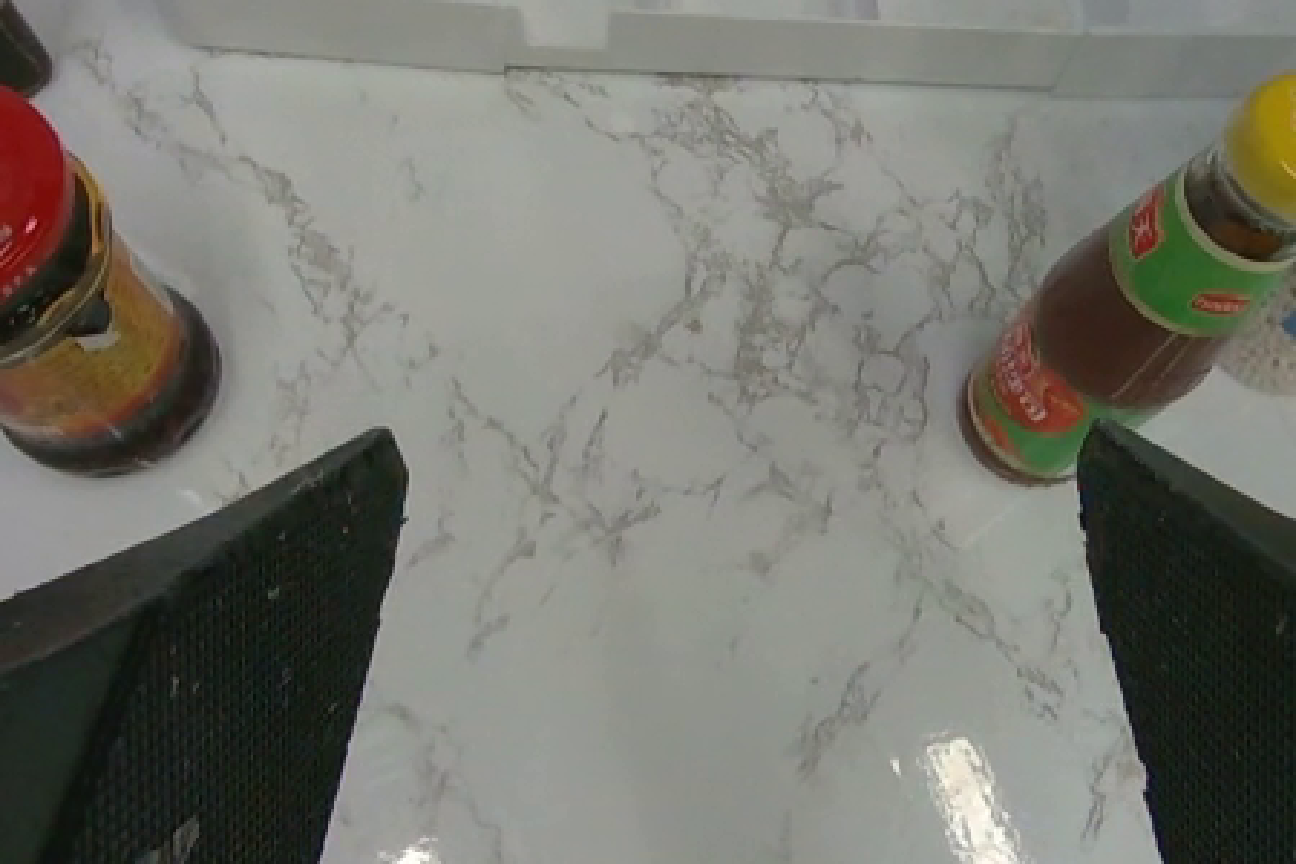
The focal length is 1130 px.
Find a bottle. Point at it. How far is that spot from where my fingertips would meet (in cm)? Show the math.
Where the fingertips would meet: at (735, 444), depth ≈ 14.9 cm
Bottle: at (1124, 326), depth ≈ 29.6 cm
Ahead = object depth − fingertip depth = 29.6 − 14.9 = 14.7 cm
Right of the fingertips ≈ 10.1 cm
Down from the fingertips ≈ -1.2 cm
Total distance = √(ahead² + right² + down²) = √(14.7² + 10.1² + (-1.2)²) = 17.9 cm
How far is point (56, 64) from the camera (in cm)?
42.5
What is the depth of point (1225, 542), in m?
0.100
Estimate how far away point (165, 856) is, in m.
0.090
